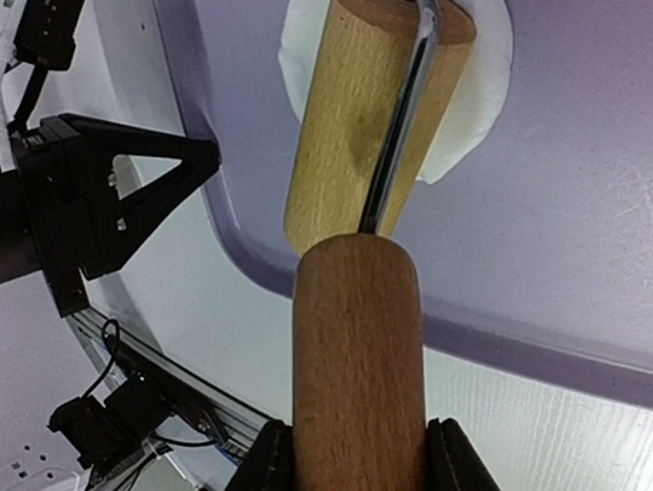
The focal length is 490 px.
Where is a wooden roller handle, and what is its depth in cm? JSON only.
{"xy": [358, 328], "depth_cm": 8.6}
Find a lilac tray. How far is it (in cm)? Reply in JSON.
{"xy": [630, 246], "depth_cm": 15.0}
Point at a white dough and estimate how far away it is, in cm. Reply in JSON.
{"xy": [478, 97], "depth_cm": 15.4}
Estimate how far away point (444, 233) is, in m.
0.190
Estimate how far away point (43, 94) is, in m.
0.334
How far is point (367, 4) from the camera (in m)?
0.120
